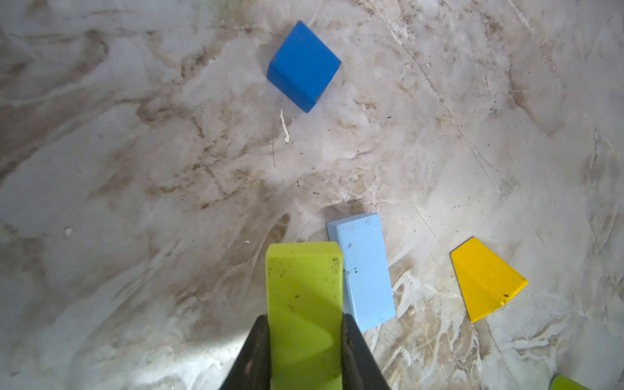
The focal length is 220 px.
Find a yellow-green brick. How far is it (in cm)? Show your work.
Location: (304, 266)
Endpoints: (267, 316), (342, 316)
Apparent size = 342 - 267 = 75 px
True size: about 2.9 cm
Distance from the camera = focal length * true size / apparent size = 220 * 2.9 / 75 = 8.5 cm
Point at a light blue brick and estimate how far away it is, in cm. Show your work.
Location: (356, 232)
Endpoints: (352, 216), (375, 326)
Apparent size = sqrt((375 - 352)^2 + (326 - 216)^2) = 112 px
True size: about 6.2 cm
Distance from the camera = focal length * true size / apparent size = 220 * 6.2 / 112 = 12.2 cm
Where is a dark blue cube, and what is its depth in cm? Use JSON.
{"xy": [304, 65], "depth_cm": 11.6}
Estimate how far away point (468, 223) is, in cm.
17.5
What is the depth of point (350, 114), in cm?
14.1
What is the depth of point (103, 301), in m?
0.101
